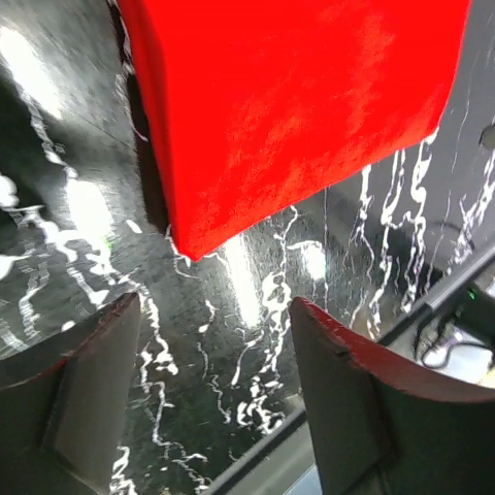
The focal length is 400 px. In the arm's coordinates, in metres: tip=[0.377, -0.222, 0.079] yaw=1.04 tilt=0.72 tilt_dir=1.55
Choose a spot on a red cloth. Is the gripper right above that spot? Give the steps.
Red cloth: at (274, 97)
Spot straight below the gripper: (131, 233)
Gap right in the image: about 0.071 m
Gap up in the image: about 0.059 m
Image right, in the arm's axes = (cos(yaw), sin(yaw)) = (cos(1.04), sin(1.04)) = (0.506, 0.862)
Image up, in the arm's axes = (-sin(yaw), cos(yaw)) = (-0.862, 0.506)
Move = gap right * image right + gap up * image up = 0.071 * (0.506, 0.862) + 0.059 * (-0.862, 0.506) = (-0.015, 0.091) m
Goal = tip + move = (0.377, -0.222) + (-0.015, 0.091) = (0.362, -0.131) m
Distance to move = sqrt((-0.015)^2 + 0.091^2) = 0.092 m
Lined up (within 0.02 m)? 0.092 >= 0.02, so no
